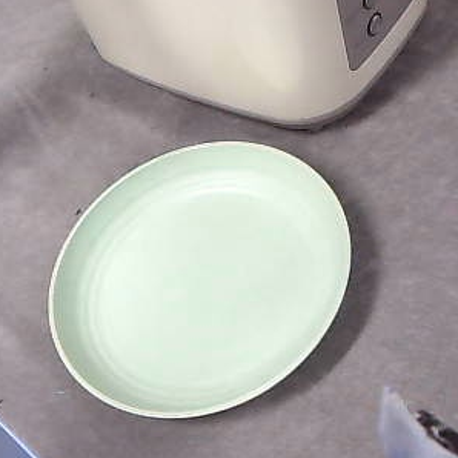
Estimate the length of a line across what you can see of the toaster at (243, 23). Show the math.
True span: about 23.7 cm
Edge pixels: (83, 23), (415, 23)
Apparent span = 415 - 83 = 332 px
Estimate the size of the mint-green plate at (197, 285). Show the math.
True span: about 19.6 cm
Edge pixels: (89, 390), (311, 168)
Apparent span = sqrt((311 - 89)^2 + (390 - 168)^2) = 314 px
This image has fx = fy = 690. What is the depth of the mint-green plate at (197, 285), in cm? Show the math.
Depth = focal length * true span / apparent span = 690 * 19.6 / 314 = 43.1 cm
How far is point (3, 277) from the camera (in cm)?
52.8
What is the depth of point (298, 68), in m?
0.424
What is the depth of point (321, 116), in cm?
45.7
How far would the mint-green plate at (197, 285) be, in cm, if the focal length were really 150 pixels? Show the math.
Depth = focal length * true span / apparent span = 150 * 19.6 / 314 = 9.4 cm
